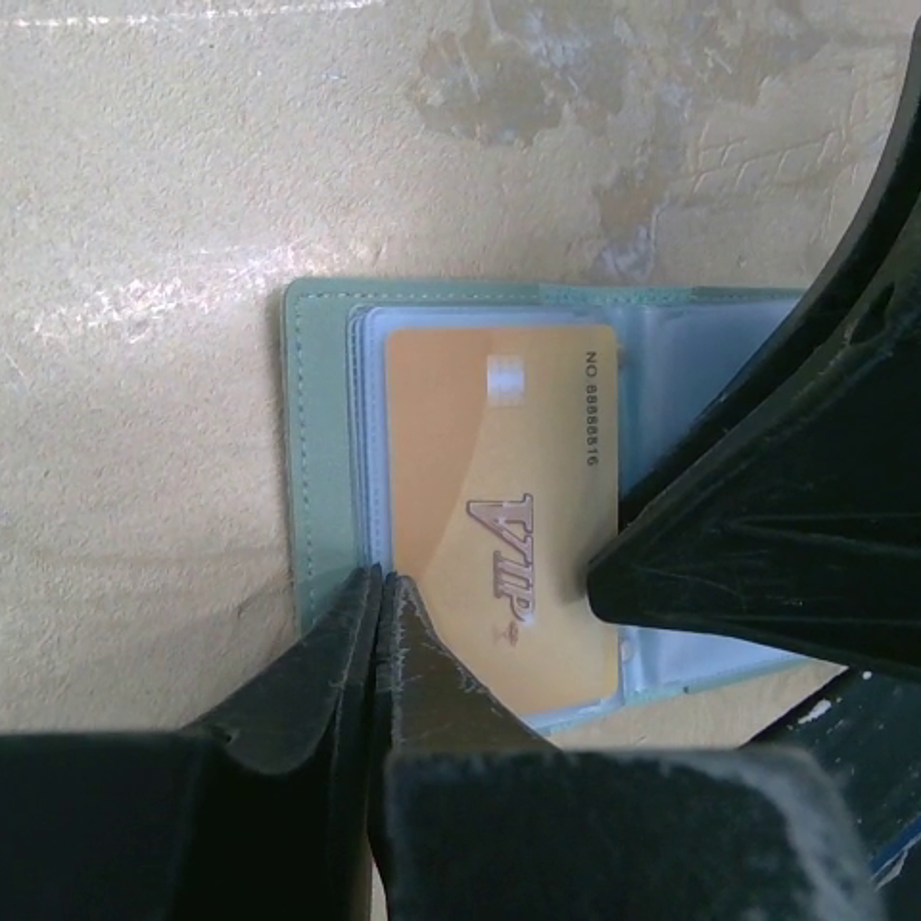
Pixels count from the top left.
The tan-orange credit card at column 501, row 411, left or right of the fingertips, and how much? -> 2.5 centimeters to the right
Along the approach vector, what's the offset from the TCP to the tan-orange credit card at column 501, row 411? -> Around 3.0 centimeters
